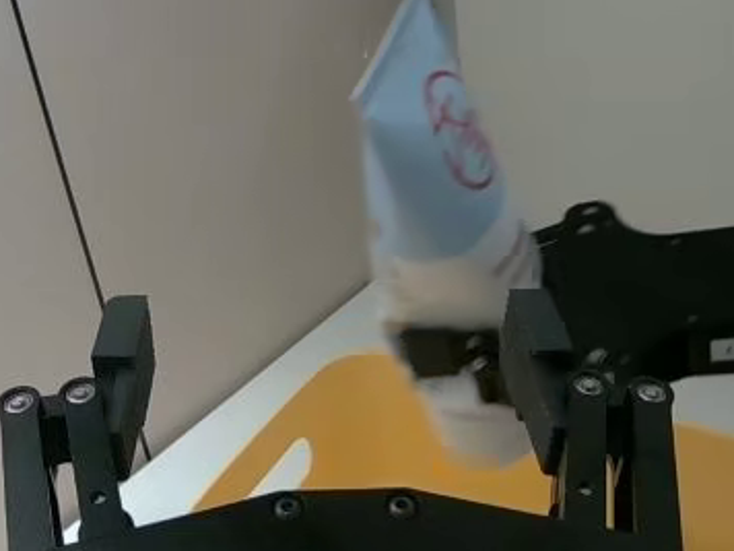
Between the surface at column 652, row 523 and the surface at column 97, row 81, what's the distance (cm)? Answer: I get 46.4 centimetres.
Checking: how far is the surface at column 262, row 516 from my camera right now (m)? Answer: 0.122 metres from the camera.
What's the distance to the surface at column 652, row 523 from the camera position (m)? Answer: It's roughly 0.140 metres from the lens.
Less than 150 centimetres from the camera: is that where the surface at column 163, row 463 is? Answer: Yes.
